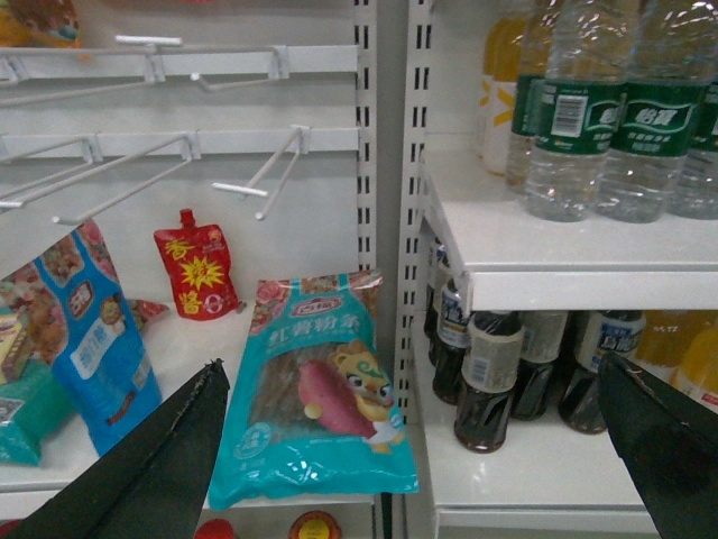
<question>Would the gripper have to move left or right to meet the snack bag at [315, 423]? Return JSON.</question>
<answer>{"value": "left"}</answer>
<question>Compute the up-down displacement of the snack bag at [315, 423] from the gripper's pointing axis in the gripper's frame. Measure in m. Return JSON. Use signs: + is up.</question>
<answer>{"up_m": -0.292}</answer>
<question>The snack bag at [315, 423]: how far in front of the fingers, along the direction the hand points (m)? Return JSON.</question>
<answer>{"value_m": 0.247}</answer>
